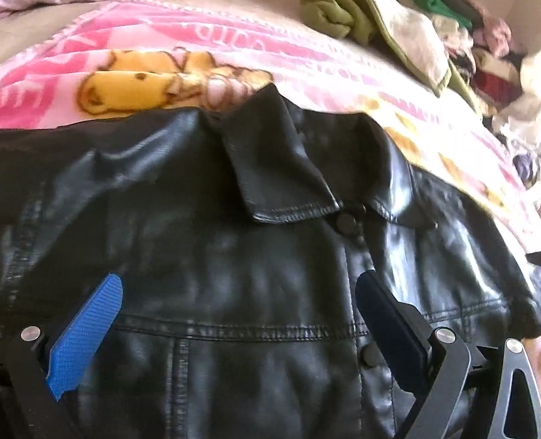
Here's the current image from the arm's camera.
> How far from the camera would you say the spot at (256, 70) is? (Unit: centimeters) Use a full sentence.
The spot at (256, 70) has a depth from the camera of 33 centimeters.
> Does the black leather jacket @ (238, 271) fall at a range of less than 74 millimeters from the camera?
No
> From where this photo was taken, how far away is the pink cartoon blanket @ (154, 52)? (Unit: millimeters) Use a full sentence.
The pink cartoon blanket @ (154, 52) is at a depth of 274 millimeters.
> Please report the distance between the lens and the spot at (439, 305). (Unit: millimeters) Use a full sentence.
Seen from the camera, the spot at (439, 305) lies at a depth of 213 millimeters.
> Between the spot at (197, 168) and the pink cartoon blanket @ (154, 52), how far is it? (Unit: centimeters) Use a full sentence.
The pink cartoon blanket @ (154, 52) and the spot at (197, 168) are 20 centimeters apart.
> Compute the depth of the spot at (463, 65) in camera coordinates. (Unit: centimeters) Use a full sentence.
Looking through the camera, the spot at (463, 65) is about 114 centimeters away.
